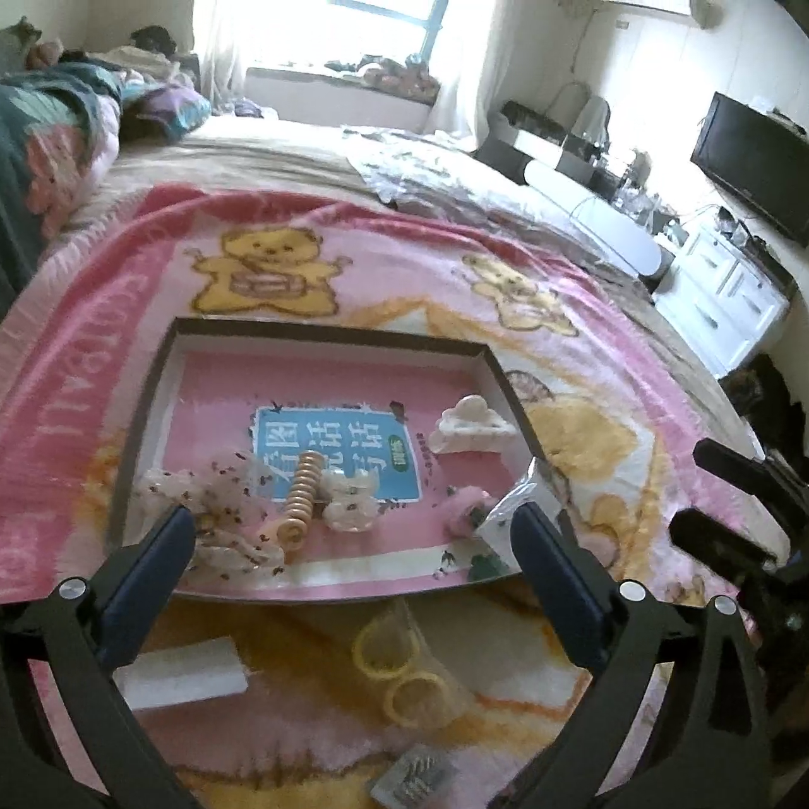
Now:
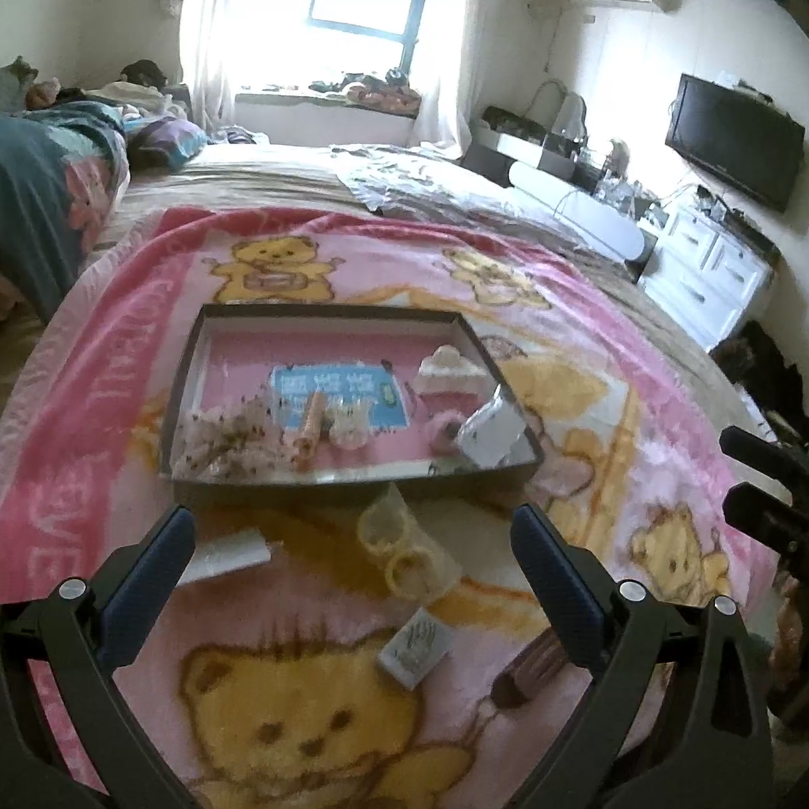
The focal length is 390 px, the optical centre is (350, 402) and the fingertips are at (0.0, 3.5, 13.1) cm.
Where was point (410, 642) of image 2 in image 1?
[408, 779]
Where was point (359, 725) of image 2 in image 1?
out of view
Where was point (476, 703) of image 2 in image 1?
out of view
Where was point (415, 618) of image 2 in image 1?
[415, 753]
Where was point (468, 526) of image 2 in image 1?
[484, 630]
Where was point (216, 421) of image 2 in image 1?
[179, 497]
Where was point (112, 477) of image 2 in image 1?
[59, 546]
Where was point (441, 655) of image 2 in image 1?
[440, 787]
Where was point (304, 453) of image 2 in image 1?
[290, 546]
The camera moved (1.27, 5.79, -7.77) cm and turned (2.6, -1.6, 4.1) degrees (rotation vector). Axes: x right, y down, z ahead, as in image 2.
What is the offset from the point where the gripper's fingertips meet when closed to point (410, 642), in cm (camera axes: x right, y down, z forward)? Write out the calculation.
Match in image 1: (408, 779)
Lens distortion: too large to triangulate
Estimated depth ≈ 19.5 cm
Right of the camera ≈ 3.5 cm
Down from the camera ≈ 14.1 cm
From the fingertips = (right, down, depth) − fingertips = (3.5, 14.1, 19.5) − (0.0, 3.5, 13.1) = (3.5, 10.6, 6.4) cm
Between the fingers? no
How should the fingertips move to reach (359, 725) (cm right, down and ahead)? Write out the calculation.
Match in image 1: out of view, so can't triangulate
Estimated depth ≈ 16.8 cm
Right of the camera ≈ 0.5 cm
Down from the camera ≈ 18.7 cm
From the fingertips = (right, down, depth) − fingertips = (0.5, 18.7, 16.8) − (0.0, 3.5, 13.1) = (0.5, 15.2, 3.7) cm
Between the fingers? no
